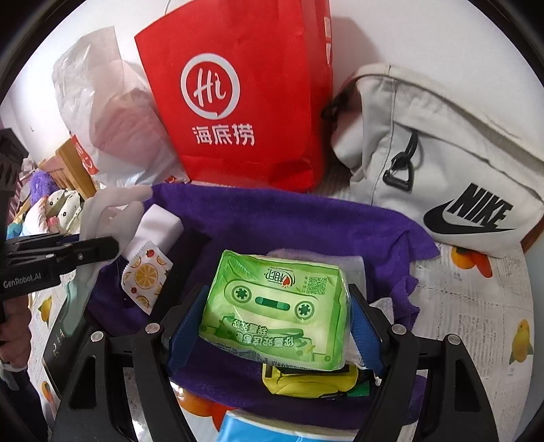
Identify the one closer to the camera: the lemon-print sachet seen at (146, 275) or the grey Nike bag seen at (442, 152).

the grey Nike bag

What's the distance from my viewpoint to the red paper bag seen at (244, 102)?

approximately 18.9 cm

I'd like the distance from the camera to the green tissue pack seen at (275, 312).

approximately 9.3 cm

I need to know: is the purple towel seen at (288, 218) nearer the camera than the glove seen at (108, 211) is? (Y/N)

N

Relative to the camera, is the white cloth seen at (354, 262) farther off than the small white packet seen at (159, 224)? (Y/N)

N

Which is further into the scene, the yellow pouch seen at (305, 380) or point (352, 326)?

the yellow pouch seen at (305, 380)

